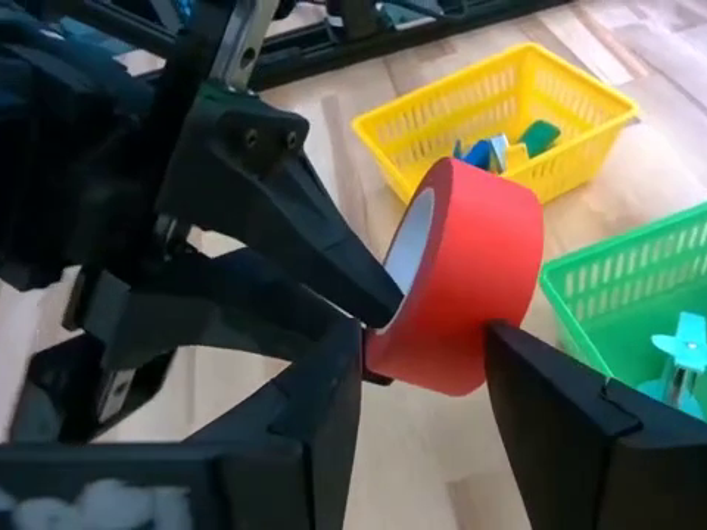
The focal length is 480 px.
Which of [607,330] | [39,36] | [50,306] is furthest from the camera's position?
[50,306]

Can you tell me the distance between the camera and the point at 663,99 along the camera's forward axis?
358 mm

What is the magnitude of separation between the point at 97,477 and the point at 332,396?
0.039 metres

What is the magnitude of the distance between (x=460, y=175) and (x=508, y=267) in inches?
1.04

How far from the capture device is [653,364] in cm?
23.8

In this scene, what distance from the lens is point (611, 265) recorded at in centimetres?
23.2

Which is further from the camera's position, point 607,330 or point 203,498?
point 607,330

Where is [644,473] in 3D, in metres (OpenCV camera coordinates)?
(0.035, 0.025, 0.055)

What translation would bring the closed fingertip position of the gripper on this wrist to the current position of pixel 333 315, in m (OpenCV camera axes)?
(-0.024, -0.003, 0.040)

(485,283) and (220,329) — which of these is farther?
(220,329)

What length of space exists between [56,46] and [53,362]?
0.092m

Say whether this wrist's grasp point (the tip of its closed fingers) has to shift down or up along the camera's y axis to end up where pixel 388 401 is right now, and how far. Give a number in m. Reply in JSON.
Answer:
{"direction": "down", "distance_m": 0.056}

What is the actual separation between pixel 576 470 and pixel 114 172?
4.87 inches

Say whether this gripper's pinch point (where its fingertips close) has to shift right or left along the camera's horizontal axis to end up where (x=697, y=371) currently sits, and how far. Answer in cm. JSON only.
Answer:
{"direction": "right", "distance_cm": 12.6}

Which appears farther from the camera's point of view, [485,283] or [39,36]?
[39,36]

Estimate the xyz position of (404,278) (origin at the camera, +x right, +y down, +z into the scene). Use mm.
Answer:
(16, 4, 145)

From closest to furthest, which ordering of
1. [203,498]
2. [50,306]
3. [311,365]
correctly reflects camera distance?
[203,498]
[311,365]
[50,306]

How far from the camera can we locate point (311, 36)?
1.662 feet

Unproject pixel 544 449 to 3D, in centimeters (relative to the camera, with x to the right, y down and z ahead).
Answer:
(3.3, 3.2, 8.2)

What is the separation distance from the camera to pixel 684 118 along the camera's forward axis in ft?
1.119

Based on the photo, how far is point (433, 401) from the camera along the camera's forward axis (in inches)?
10.11

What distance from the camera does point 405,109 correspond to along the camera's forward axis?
34.1 cm

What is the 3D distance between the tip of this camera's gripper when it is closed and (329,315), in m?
0.047

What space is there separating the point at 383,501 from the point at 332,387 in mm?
185

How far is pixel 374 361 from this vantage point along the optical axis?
12.4 centimetres

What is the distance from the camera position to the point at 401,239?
156 millimetres

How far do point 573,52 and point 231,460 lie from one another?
19.07 inches
